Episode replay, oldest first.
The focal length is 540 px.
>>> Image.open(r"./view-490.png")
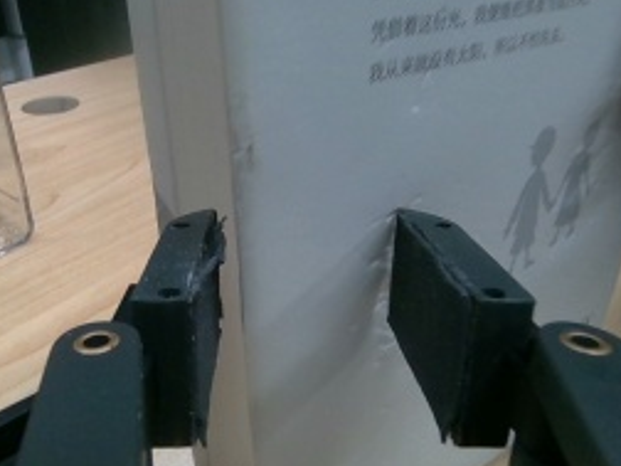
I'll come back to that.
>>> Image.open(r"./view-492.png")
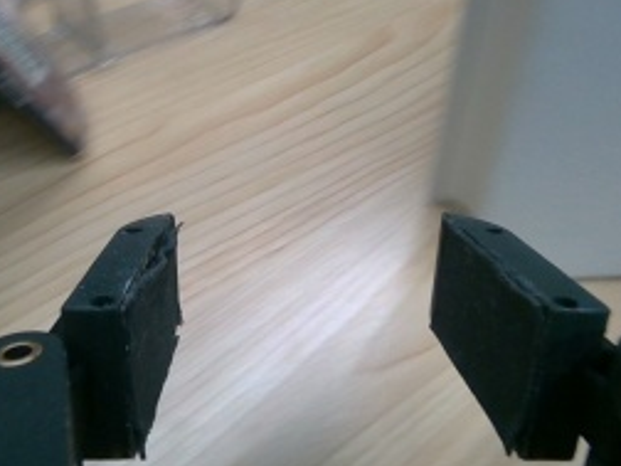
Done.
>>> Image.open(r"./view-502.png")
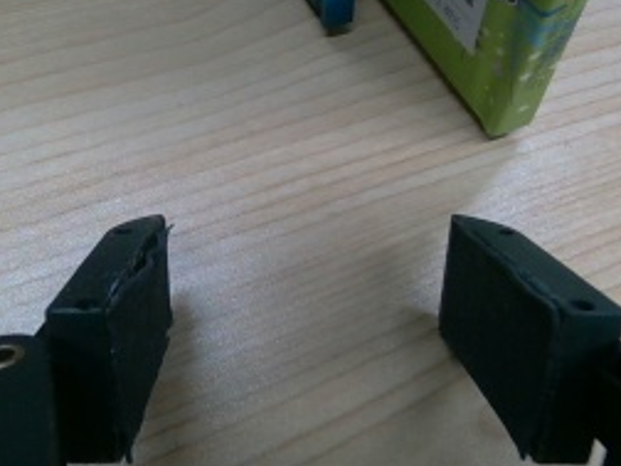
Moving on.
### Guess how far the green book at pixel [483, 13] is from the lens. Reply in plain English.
Depth: 11.6 centimetres.

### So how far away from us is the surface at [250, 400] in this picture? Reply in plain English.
Roughly 9.9 centimetres from the viewpoint.

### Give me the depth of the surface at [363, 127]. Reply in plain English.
Roughly 13.5 centimetres from the viewpoint.

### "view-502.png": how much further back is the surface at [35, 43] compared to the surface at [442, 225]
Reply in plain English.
The surface at [35, 43] is 2.1 centimetres farther back.

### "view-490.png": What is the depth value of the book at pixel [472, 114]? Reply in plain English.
The camera is 10.7 centimetres from the book at pixel [472, 114].

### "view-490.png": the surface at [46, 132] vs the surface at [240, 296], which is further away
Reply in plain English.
It's the surface at [46, 132].

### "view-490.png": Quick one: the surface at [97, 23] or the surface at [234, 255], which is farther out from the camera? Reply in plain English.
The farther one is the surface at [97, 23].

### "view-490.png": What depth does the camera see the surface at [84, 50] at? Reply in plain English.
Maybe 221.1 centimetres.

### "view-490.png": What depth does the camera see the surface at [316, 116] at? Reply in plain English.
The depth is 8.5 centimetres.

